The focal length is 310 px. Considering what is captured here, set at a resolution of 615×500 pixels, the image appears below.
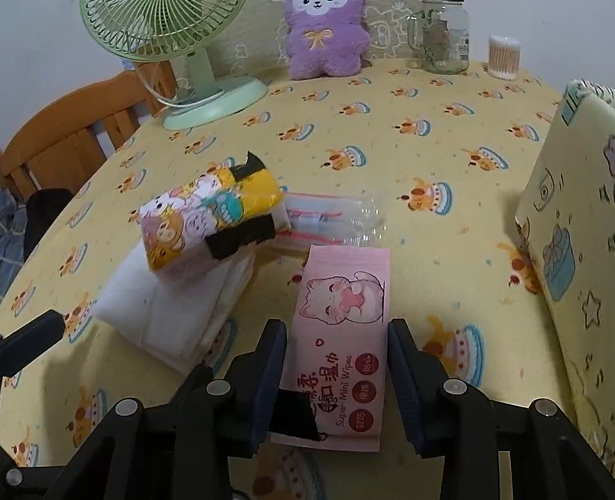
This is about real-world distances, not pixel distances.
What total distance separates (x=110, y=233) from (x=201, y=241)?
6.70 inches

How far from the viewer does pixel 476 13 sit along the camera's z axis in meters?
0.394

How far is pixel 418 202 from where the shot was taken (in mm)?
193

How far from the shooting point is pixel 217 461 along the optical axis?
5.4 cm

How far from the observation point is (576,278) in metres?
0.088

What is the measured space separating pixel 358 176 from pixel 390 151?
0.151 ft

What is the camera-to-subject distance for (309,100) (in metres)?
0.368

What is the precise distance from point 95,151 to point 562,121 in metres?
0.933

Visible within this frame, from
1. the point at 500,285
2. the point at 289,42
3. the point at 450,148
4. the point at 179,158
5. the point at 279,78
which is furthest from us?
the point at 279,78

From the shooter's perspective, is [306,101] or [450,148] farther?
[306,101]

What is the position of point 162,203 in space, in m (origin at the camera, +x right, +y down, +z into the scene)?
(-0.079, -0.025, 0.154)

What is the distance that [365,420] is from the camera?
99 millimetres

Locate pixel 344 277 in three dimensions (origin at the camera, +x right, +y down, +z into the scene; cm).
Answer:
(1.6, 1.2, 13.7)

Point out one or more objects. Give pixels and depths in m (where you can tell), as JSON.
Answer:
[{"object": "clear plastic wrapper", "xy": [333, 218]}, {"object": "green fan", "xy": [169, 18], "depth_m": 0.256}, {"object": "purple plush", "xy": [325, 28], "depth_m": 0.389}, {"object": "yellow tablecloth", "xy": [389, 144], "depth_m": 0.252}, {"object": "glass jar", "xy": [444, 33]}, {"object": "pink wipes pack", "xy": [346, 337], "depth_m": 0.116}]

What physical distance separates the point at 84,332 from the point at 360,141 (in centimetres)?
26.9

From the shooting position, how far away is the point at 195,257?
0.139m

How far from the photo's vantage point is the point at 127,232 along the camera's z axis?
236 millimetres

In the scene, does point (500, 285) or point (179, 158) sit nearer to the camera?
point (500, 285)
